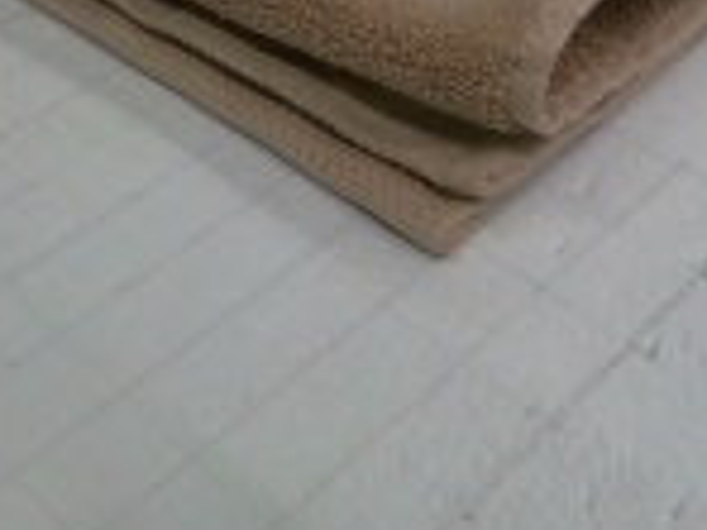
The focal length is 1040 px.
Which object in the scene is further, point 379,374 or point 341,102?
point 341,102

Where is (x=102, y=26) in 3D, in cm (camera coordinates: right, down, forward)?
(-6.2, -5.9, 25.4)

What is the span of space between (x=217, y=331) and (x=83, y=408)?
0.092 feet

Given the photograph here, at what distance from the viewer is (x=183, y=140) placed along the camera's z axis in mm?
228

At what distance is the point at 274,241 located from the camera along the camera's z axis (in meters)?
0.207

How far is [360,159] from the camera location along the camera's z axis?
0.215 meters

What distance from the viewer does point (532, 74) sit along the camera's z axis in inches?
7.55

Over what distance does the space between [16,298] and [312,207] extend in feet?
0.203

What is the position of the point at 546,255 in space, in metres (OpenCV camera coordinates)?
(0.037, -0.002, 0.204)

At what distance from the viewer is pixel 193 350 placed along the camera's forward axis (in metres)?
0.188

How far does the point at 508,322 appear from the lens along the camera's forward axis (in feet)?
0.630

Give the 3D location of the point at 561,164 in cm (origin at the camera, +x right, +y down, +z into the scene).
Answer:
(4.3, -2.1, 22.1)

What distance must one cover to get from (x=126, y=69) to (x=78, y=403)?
98mm

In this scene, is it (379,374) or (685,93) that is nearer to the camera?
(379,374)

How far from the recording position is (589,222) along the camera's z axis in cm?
21.0

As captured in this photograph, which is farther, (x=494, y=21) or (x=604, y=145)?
(x=604, y=145)

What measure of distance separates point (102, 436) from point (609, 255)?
101 millimetres

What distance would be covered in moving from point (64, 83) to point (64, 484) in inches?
4.37

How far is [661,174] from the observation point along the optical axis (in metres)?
0.219

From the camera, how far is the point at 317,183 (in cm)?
21.9

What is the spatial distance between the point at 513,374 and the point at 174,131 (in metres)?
0.096
